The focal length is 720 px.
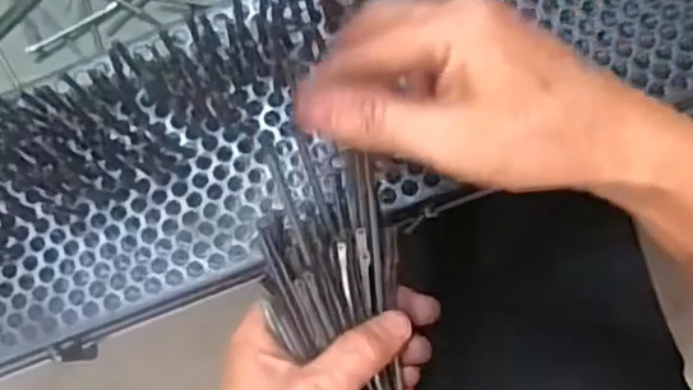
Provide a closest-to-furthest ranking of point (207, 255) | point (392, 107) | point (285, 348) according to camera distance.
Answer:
1. point (392, 107)
2. point (285, 348)
3. point (207, 255)

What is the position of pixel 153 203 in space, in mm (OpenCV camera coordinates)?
(-102, 4, 370)

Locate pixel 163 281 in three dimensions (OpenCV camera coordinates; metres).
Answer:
(-0.095, 0.045, 0.360)

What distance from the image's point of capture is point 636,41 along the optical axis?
1.261ft

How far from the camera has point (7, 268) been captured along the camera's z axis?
1.181 ft

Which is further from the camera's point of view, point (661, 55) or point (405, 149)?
point (661, 55)

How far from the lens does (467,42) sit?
10.53 inches

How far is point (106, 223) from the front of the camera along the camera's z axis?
367 mm

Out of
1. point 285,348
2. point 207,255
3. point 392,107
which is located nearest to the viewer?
point 392,107

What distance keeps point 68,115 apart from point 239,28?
0.335 ft

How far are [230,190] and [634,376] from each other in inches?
12.35

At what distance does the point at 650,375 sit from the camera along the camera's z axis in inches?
19.79

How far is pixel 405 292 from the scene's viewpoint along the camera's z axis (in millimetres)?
327

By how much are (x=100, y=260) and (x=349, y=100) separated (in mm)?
171

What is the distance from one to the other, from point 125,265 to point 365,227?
13.2cm

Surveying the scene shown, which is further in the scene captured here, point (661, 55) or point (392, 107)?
point (661, 55)

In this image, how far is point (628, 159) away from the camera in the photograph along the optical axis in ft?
0.876

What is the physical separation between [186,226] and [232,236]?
2.5 centimetres

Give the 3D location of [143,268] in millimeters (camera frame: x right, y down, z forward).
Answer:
(-106, 38, 361)

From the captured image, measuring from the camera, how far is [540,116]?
0.265m

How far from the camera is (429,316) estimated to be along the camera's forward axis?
0.323 meters

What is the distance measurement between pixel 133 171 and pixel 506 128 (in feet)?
0.654

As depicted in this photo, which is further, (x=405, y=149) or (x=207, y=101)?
(x=207, y=101)
